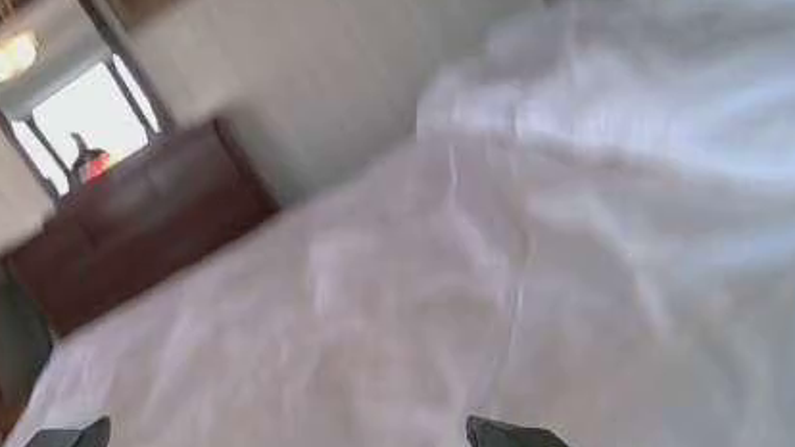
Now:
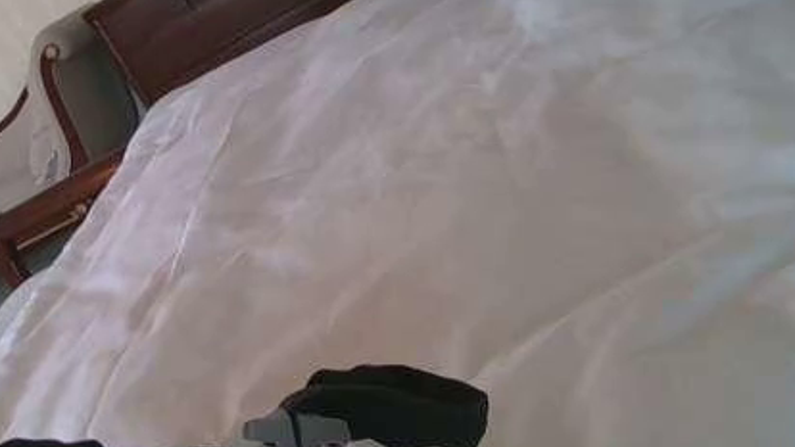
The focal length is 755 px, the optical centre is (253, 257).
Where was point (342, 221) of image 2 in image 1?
out of view
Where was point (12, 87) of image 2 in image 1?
out of view
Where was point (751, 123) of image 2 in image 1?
[413, 392]
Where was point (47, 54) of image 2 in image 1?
out of view
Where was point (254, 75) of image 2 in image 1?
[137, 327]
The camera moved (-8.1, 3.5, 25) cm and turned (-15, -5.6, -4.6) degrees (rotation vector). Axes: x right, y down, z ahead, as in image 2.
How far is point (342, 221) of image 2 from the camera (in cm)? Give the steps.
Same point in image 1: out of view, so can't triangulate
Depth by eye ≈ 60.8 cm
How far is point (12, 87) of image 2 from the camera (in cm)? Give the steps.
Same point in image 1: out of view, so can't triangulate
Depth by eye ≈ 363.3 cm
